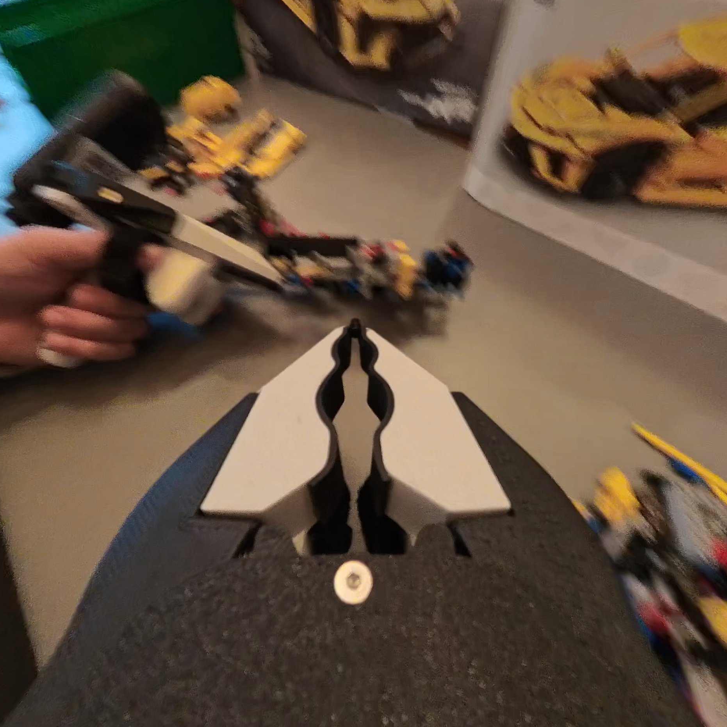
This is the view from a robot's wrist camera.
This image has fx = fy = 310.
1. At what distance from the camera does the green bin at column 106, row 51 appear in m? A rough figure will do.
0.37 m
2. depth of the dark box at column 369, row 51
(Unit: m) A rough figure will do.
0.36 m
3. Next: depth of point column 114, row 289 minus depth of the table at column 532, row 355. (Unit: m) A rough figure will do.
-0.04 m
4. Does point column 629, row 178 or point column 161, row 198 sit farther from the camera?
point column 161, row 198
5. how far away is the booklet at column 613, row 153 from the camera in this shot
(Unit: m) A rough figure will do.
0.22 m
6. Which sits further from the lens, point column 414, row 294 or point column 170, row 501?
point column 414, row 294
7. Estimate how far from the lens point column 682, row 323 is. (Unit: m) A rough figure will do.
0.23 m
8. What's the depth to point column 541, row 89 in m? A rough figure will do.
0.22 m
